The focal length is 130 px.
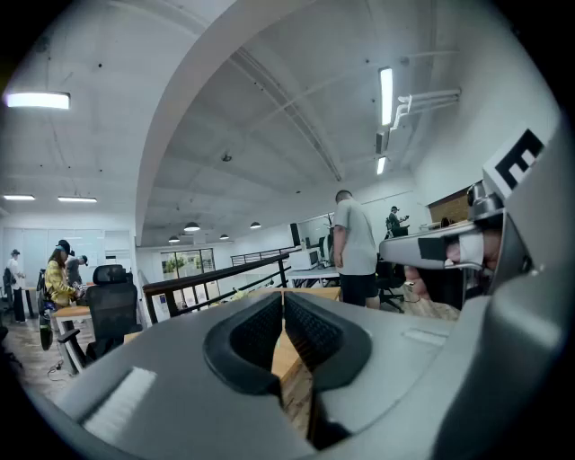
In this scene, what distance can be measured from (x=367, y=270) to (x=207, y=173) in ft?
14.696

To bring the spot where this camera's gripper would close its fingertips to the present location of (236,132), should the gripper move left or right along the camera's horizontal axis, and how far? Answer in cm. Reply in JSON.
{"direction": "left", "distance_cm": 105.1}

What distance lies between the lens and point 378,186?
4.837m

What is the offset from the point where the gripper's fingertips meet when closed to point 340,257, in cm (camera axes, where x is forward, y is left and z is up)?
(106.2, -49.5, -21.2)

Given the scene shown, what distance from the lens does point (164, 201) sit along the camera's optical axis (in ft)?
13.376

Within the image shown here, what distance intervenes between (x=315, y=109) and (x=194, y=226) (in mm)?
4534

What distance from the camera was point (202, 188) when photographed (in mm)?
4291

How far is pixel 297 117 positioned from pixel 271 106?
533 millimetres

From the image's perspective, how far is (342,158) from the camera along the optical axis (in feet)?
13.350

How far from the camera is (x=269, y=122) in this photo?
2.404 m

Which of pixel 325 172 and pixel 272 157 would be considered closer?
pixel 272 157

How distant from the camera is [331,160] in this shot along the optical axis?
3.705 m

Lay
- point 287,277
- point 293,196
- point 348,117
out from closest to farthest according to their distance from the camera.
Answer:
point 287,277 → point 348,117 → point 293,196

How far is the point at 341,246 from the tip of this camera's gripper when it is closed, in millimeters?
1168

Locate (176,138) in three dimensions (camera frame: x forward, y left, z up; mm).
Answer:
(2088, 2289, 1899)

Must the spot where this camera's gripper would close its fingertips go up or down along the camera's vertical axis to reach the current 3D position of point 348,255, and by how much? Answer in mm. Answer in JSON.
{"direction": "down", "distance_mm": 187}

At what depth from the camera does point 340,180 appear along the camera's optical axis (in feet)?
17.605

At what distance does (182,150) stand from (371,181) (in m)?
6.529

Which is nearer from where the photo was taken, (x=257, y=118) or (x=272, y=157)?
(x=257, y=118)

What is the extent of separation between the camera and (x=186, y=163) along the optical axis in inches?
115.02

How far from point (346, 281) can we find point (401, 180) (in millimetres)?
5821

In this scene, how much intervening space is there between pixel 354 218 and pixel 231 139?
307.9 centimetres

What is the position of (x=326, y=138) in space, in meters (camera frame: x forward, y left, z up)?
(2.838, -1.002, 2.161)

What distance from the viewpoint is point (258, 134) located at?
2678mm

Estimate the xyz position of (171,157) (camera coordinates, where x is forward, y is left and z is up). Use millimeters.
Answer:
(2511, 2785, 1738)

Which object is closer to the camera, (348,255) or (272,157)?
(348,255)

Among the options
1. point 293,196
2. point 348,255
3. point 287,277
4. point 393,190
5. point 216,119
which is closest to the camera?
point 348,255
